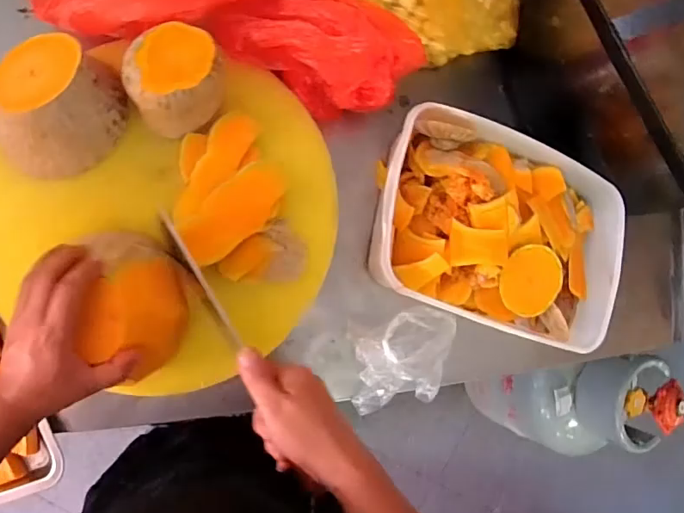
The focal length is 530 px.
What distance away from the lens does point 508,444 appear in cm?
153.4

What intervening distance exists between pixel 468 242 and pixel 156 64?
0.364 m

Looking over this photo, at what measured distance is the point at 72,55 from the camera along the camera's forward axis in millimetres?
439

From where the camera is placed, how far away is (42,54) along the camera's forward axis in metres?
0.440

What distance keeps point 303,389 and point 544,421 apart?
88.0 cm

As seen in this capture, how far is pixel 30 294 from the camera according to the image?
1.260 ft

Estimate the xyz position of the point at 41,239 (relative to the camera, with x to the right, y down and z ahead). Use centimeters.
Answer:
(-33.9, -3.0, 53.8)

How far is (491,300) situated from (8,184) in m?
0.570

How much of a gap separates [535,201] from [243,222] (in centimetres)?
34.5

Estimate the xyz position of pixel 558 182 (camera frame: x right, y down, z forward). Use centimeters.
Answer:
(27.9, -10.2, 63.5)

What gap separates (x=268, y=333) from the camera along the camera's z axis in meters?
0.582

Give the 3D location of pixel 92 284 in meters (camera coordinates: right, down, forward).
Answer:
(-0.207, 0.020, 0.410)

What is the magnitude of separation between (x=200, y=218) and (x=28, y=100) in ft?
0.719

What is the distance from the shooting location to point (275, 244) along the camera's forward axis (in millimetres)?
572

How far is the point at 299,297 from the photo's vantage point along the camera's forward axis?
58.9cm

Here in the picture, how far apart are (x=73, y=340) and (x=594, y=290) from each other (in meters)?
0.616

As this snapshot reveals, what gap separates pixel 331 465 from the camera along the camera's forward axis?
385 millimetres

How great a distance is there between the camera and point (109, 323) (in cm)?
41.4
